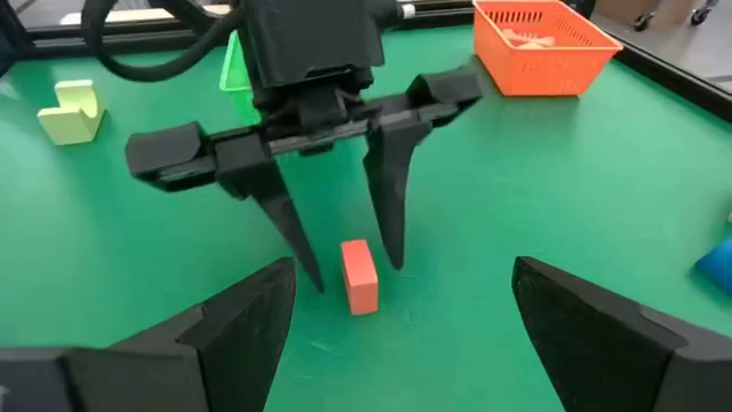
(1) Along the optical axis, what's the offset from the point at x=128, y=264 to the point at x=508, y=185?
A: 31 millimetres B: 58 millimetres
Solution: B: 58 millimetres
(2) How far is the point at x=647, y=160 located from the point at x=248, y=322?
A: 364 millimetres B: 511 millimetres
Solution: A: 364 millimetres
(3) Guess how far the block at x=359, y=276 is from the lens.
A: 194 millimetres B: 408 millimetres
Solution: A: 194 millimetres
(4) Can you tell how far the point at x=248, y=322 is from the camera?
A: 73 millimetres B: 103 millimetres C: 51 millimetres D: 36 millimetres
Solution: A: 73 millimetres
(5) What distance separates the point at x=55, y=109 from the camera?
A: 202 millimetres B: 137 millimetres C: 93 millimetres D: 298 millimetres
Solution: D: 298 millimetres
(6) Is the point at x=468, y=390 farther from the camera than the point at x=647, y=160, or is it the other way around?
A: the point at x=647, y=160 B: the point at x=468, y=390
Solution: A: the point at x=647, y=160
